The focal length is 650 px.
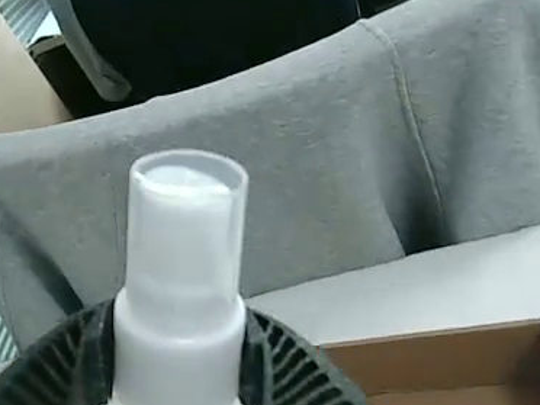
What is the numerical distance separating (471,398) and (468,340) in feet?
0.124

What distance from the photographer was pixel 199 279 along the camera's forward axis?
0.116 m

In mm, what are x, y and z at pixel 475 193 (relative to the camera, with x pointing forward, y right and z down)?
(543, 164, -7)

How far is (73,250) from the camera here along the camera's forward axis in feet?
1.858

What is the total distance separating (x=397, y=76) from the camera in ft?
1.562

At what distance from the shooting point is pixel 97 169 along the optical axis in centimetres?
50.6

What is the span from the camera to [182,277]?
11.6cm

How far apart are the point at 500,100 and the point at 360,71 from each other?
4.23 inches

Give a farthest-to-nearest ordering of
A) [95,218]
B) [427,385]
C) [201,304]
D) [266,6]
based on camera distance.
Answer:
[266,6]
[95,218]
[427,385]
[201,304]

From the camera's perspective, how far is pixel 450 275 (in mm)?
512

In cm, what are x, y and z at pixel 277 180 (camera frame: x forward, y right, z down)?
(51.7, 0.6, -1.7)

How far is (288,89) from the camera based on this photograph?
468 millimetres

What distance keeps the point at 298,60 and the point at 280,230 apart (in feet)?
0.490

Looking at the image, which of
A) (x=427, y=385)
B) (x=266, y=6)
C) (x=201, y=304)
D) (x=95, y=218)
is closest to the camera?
(x=201, y=304)

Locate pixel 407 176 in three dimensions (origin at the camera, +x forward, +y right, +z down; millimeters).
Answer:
(533, 109, -20)

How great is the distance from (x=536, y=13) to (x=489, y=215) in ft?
0.533

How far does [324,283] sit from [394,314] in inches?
2.94

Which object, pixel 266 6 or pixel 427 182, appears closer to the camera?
pixel 427 182

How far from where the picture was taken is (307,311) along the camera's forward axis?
0.534 metres

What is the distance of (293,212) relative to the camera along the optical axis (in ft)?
1.765

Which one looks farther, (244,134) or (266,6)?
(266,6)

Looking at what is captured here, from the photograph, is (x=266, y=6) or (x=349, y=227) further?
(x=266, y=6)

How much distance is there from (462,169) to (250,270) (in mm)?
192
